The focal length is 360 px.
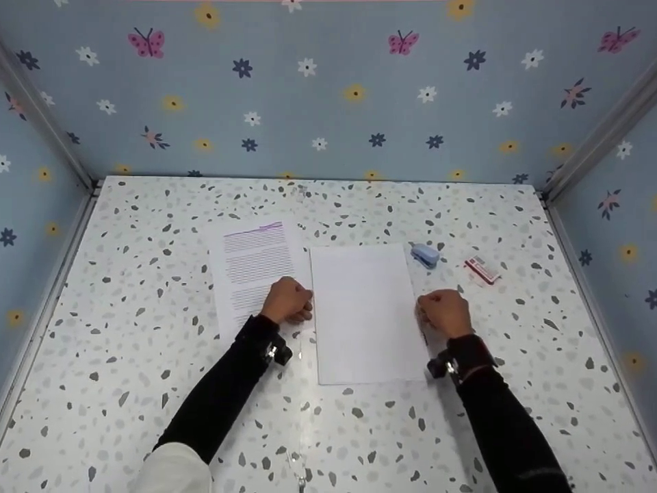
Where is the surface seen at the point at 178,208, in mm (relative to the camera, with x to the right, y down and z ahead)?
(-366, -93, 850)

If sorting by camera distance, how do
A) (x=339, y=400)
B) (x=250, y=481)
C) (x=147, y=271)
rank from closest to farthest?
1. (x=250, y=481)
2. (x=339, y=400)
3. (x=147, y=271)

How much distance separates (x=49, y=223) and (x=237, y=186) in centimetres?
44.2

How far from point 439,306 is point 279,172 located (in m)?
0.501

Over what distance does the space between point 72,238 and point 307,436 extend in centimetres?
72.1

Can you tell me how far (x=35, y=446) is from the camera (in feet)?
1.842

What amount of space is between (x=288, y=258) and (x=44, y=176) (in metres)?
0.576

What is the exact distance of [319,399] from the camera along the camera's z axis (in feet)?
2.135

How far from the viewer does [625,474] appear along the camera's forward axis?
0.640 meters

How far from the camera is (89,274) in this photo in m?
0.736

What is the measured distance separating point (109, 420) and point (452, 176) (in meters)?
0.918

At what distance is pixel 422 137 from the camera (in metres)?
0.845

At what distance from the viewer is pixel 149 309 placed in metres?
0.708

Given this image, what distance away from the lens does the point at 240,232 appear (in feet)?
2.698

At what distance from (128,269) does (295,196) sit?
1.377ft

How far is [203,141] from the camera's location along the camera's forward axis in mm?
825

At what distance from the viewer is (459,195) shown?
945 mm

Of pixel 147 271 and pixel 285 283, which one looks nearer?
pixel 285 283

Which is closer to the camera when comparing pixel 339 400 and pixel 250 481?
pixel 250 481

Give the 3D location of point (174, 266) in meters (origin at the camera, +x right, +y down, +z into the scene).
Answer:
(-0.339, 0.045, 0.765)

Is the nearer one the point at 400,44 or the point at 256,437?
the point at 256,437

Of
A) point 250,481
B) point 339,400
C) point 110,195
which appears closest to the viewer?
point 250,481

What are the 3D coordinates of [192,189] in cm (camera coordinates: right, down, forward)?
(-34.4, -14.5, 88.5)
